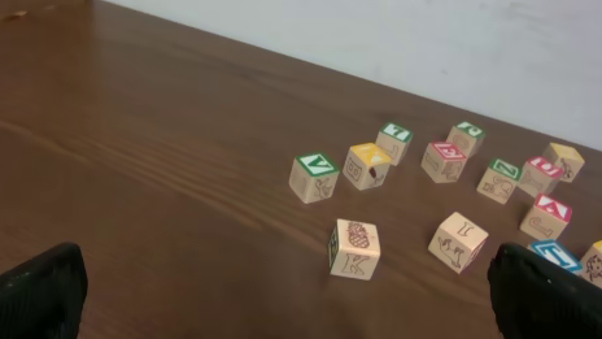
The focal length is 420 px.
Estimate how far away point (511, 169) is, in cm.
42.1
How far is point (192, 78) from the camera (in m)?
0.527
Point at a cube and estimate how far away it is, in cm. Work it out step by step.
Position in the image: (354, 238)
Edges: (350, 277), (358, 222)
Apparent span = sqrt((358 - 350)**2 + (277 - 222)**2) = 56 px
True span ~ 4.0 cm
Depth = focal length * true span / apparent span = 420 * 4.0 / 56 = 30.0 cm
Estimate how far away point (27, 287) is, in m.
0.075
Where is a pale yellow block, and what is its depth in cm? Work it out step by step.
Position in the image: (562, 156)
Edges: (553, 143), (576, 175)
Apparent span = sqrt((576 - 553)**2 + (175 - 143)**2) = 39 px
True span ~ 4.3 cm
Depth = focal length * true span / apparent span = 420 * 4.3 / 39 = 46.3 cm
